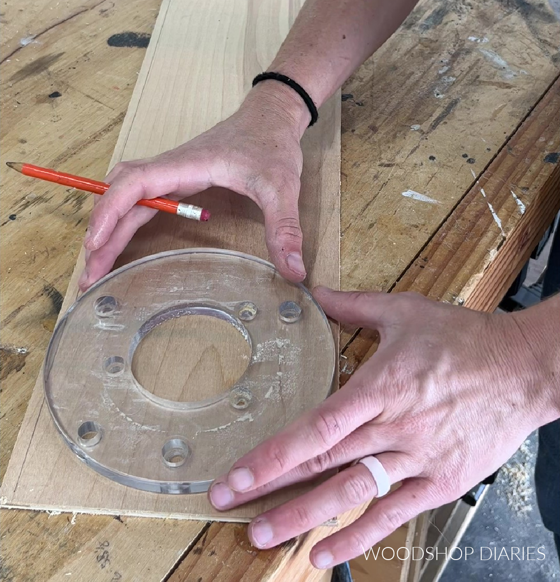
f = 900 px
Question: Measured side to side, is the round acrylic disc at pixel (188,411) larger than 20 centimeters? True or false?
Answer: false

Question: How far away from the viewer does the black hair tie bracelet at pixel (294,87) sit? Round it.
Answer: I'd estimate 63 centimeters.

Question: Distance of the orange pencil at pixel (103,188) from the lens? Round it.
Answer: It's 56 centimeters away.

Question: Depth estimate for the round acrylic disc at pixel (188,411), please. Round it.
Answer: About 49 centimeters.

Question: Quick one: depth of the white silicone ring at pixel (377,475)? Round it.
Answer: I'd say 47 centimeters.

